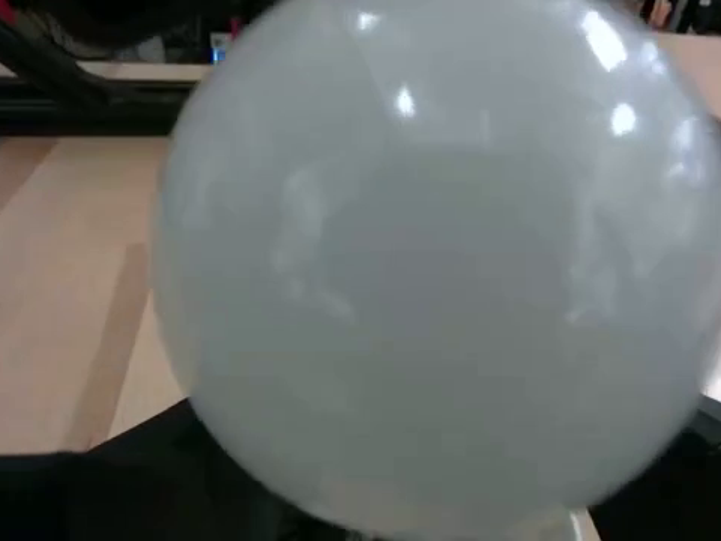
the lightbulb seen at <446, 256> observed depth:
5.1 cm
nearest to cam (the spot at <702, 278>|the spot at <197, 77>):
The spot at <702, 278>
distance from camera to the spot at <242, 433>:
6.4 cm
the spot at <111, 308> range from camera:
22.6 cm
